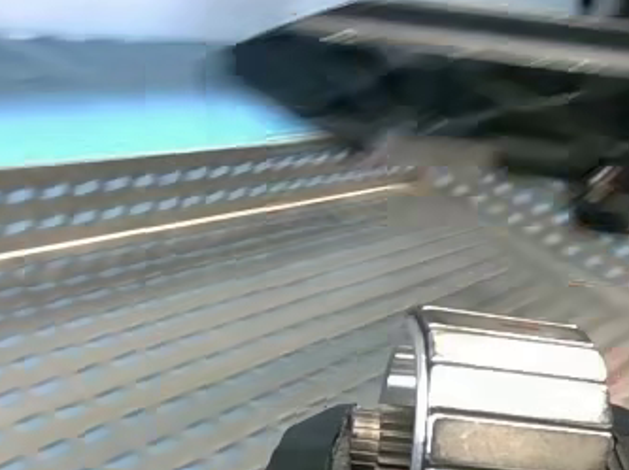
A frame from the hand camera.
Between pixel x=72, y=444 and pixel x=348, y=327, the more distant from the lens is pixel x=348, y=327.
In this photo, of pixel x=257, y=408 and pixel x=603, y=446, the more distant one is pixel x=257, y=408.
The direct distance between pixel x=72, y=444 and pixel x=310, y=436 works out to 179mm.
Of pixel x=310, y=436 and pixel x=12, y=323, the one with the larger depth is pixel x=12, y=323.
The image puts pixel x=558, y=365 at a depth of 87mm.
